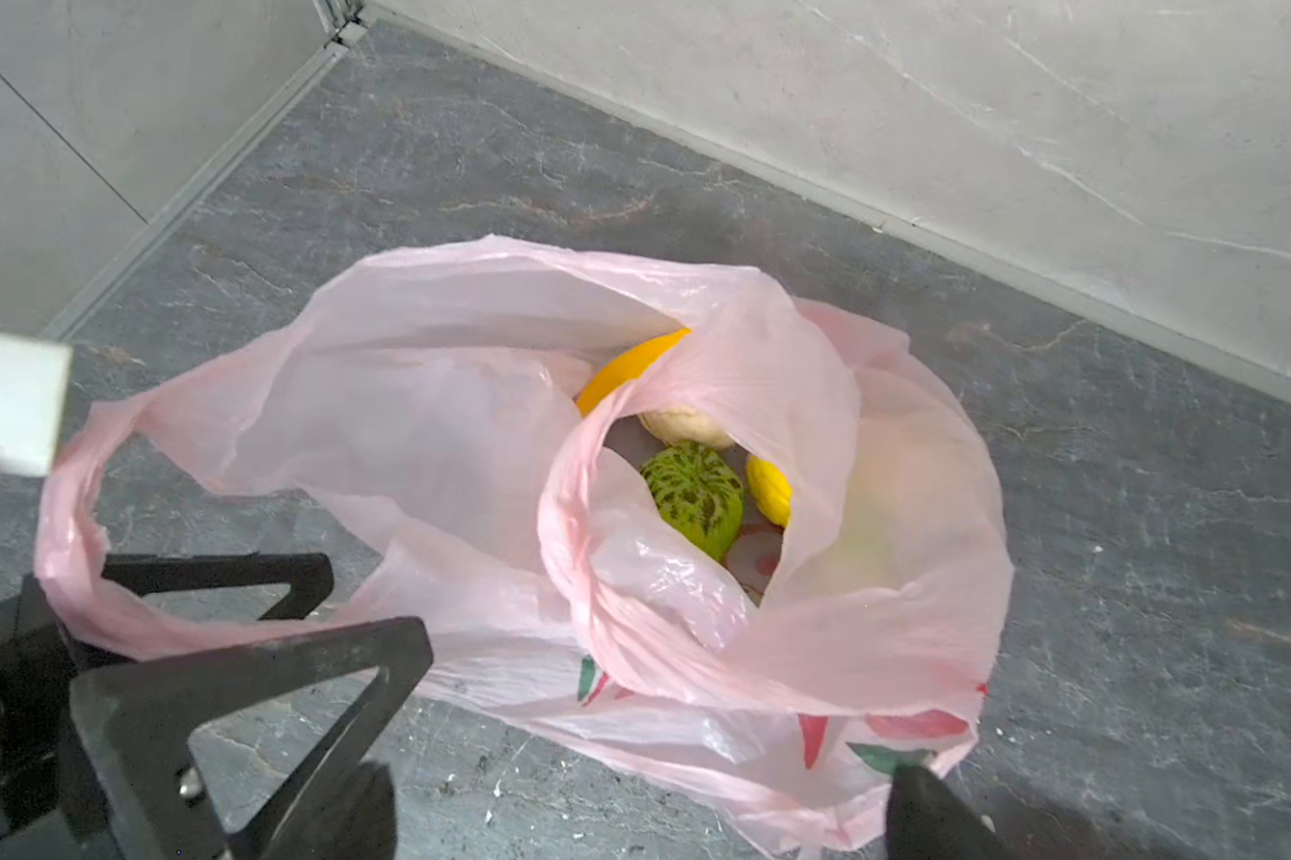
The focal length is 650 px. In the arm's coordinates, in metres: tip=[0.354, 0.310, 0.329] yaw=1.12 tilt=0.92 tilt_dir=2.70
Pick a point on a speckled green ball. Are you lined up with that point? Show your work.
Speckled green ball: pixel (694, 485)
Where the gripper would land if lowered vertically: (651, 765)
Error right in the image ≈ 0.027 m
Error up in the image ≈ 0.139 m
Image right, in the arm's axes = (cos(yaw), sin(yaw)) = (cos(1.12), sin(1.12)) = (0.436, 0.900)
Image up, in the arm's axes = (-sin(yaw), cos(yaw)) = (-0.900, 0.436)
Move = error right × image right + error up × image up = 0.027 × (0.436, 0.900) + 0.139 × (-0.900, 0.436) = (-0.113, 0.085) m
Target = tip + move = (0.354, 0.310) + (-0.113, 0.085) = (0.241, 0.395) m
Length of the move = √((-0.113)² + 0.085²) = 0.141 m
Lined up (within 0.02 m)? 0.141 ≥ 0.02, so no
